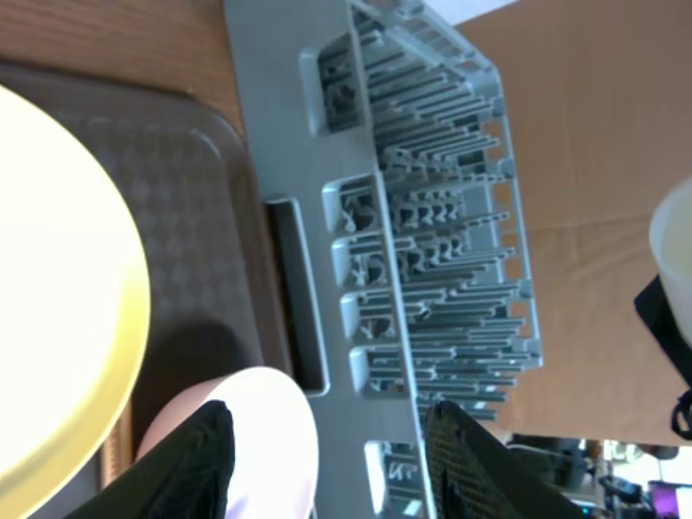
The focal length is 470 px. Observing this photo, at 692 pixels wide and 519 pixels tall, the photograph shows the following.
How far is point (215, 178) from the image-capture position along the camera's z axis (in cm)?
31.9

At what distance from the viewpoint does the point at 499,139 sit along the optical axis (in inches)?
28.45

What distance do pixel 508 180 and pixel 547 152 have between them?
17.7 cm

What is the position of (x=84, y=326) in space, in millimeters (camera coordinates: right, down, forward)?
(-129, 33, 224)

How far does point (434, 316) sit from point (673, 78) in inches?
21.95

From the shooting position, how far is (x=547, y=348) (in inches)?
35.23

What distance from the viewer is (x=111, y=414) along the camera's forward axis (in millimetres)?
214

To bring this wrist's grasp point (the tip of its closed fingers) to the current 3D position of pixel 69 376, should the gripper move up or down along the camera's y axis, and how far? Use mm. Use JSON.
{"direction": "down", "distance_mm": 22}

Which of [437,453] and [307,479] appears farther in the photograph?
[307,479]

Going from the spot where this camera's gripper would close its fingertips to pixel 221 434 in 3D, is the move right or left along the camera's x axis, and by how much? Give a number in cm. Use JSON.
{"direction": "left", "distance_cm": 1.9}

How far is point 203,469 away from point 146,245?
212 mm

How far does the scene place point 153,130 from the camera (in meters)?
0.28

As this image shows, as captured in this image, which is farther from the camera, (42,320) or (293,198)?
(293,198)

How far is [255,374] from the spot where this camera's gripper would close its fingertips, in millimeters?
181

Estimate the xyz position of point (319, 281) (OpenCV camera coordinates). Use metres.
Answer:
(-0.020, 0.016, 0.342)

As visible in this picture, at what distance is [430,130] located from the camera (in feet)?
2.04

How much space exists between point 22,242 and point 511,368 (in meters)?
0.60

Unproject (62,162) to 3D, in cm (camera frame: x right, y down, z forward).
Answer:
(-13.2, -4.5, 21.2)

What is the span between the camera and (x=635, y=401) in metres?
0.84

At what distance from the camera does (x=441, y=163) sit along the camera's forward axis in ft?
2.26

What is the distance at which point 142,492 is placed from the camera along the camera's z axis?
0.06 meters

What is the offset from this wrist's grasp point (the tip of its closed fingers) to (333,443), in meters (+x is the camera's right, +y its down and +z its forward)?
(-0.005, 0.105, 0.258)

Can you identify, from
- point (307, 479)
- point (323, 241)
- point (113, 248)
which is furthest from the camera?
point (323, 241)

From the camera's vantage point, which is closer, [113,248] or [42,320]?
[42,320]

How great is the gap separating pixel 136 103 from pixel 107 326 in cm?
13.0

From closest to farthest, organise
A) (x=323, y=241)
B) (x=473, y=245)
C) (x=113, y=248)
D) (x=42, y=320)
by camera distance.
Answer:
(x=42, y=320)
(x=113, y=248)
(x=323, y=241)
(x=473, y=245)

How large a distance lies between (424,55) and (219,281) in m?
0.38
